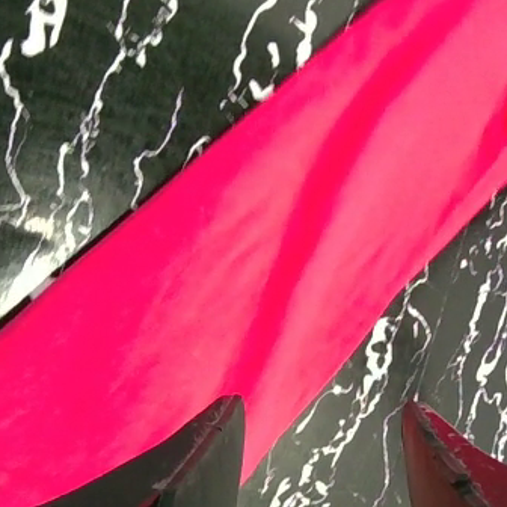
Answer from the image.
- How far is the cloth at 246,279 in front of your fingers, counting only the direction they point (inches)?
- 5.8 in
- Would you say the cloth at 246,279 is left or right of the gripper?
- Left
